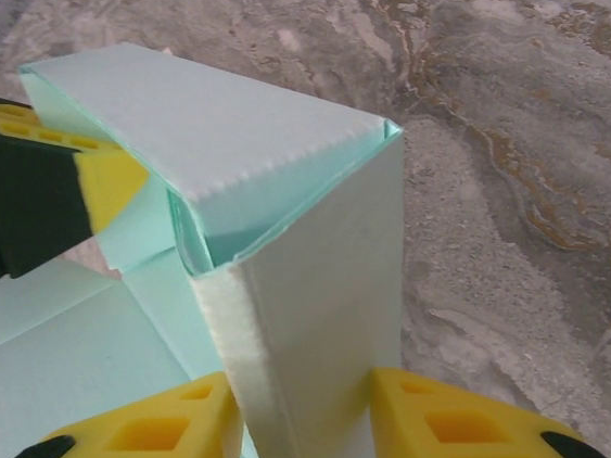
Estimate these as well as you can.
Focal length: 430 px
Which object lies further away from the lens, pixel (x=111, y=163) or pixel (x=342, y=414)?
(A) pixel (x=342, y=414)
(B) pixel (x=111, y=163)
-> B
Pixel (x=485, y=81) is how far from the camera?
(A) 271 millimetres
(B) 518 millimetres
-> A
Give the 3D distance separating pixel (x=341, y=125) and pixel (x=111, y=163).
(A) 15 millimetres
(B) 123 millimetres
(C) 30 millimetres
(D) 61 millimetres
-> B
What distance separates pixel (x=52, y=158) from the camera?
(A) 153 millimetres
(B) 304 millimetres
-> A
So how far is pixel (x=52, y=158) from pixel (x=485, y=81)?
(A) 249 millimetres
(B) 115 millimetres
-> A
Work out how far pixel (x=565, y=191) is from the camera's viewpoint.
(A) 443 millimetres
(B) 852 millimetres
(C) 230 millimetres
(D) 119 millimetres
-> C
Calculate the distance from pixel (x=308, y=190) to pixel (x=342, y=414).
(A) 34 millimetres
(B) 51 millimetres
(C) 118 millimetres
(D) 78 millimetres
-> B
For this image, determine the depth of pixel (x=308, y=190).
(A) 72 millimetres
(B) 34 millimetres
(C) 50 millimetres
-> A
